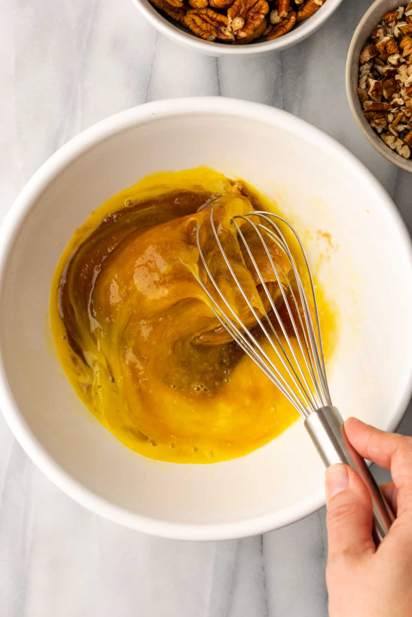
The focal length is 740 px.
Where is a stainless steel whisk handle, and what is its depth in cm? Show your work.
Position in the image: (346, 455)
Endpoints: (316, 411), (388, 530)
Size in pixels = √((388 - 316)² + (530 - 411)²) = 139 px
Real size ≈ 7.3 cm
Distance = focal length × real size / size in pixels = 740 × 7.3 / 139 = 38.9 cm
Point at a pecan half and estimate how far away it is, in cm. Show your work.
Position in the image: (208, 24)
Endpoints: (184, 15), (234, 36)
Size in pixels = √((234 - 184)² + (36 - 15)²) = 54 px
Real size ≈ 3.3 cm
Distance = focal length × real size / size in pixels = 740 × 3.3 / 54 = 45.2 cm
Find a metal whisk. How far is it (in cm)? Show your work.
Position in the image: (279, 341)
Endpoints: (213, 205), (381, 539)
Size in pixels = √((381 - 213)² + (539 - 205)²) = 374 px
Real size ≈ 24.0 cm
Distance = focal length × real size / size in pixels = 740 × 24.0 / 374 = 47.5 cm
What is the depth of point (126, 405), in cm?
48.9
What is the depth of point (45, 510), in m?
0.51
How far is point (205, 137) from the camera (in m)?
0.46
